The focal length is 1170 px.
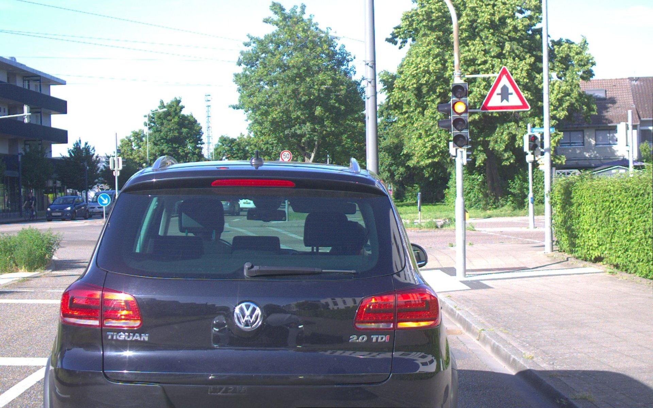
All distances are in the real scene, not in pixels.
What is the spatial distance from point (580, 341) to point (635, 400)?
3.01 meters

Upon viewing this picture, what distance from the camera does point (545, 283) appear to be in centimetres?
1796

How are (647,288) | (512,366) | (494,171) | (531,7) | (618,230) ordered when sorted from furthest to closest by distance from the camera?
(494,171)
(531,7)
(618,230)
(647,288)
(512,366)

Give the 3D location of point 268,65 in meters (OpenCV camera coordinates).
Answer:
(-3.27, -7.90, 68.70)

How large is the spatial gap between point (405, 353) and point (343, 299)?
345mm

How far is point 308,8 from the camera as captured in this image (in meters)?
70.0

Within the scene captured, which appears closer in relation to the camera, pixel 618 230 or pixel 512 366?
pixel 512 366

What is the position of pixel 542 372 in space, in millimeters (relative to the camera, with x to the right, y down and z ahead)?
(1739, 1370, 9291)

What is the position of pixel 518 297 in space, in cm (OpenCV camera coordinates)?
(258, 128, 1548)

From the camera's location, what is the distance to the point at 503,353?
35.9ft

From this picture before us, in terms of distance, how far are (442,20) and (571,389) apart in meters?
43.9

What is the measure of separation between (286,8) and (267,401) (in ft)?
214

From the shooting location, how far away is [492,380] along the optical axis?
9675 millimetres

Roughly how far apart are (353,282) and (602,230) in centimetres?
1615

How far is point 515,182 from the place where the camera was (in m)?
57.4

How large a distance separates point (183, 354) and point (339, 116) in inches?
2468

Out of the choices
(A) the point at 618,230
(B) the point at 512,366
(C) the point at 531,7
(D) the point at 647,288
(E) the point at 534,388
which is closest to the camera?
(E) the point at 534,388

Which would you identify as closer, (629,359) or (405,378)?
(405,378)

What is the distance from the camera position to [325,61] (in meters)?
66.3

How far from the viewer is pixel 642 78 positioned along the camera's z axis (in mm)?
76176

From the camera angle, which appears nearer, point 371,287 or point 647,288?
point 371,287

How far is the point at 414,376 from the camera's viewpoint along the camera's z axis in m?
4.76

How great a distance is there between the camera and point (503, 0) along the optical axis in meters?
49.9
